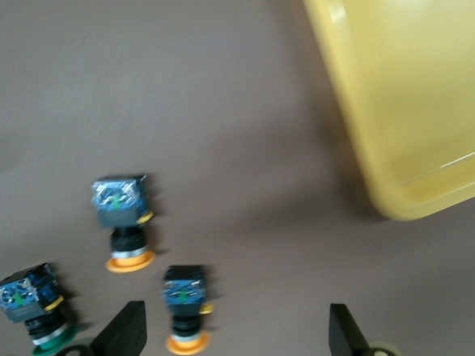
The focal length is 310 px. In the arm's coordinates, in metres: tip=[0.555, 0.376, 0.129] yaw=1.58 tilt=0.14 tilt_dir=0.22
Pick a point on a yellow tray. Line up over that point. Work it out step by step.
Yellow tray: pixel (423, 70)
Where the gripper would land: (243, 225)
Offset right in the picture ≈ 0.153 m
Offset up in the picture ≈ 0.134 m
Picture right, in the arm's axes = (cos(yaw), sin(yaw)) = (cos(1.58), sin(1.58)) = (-0.009, 1.000)
Picture up, in the arm's axes = (-sin(yaw), cos(yaw)) = (-1.000, -0.009)
Move = offset right · picture right + offset up · picture up = 0.153 · (-0.009, 1.000) + 0.134 · (-1.000, -0.009) = (-0.135, 0.152) m
Target = tip + move = (0.555, 0.376) + (-0.135, 0.152) = (0.420, 0.528) m
Distance to move = √((-0.135)² + 0.152²) = 0.203 m
Already lined up (within 0.02 m)? 0.203 ≥ 0.02, so no
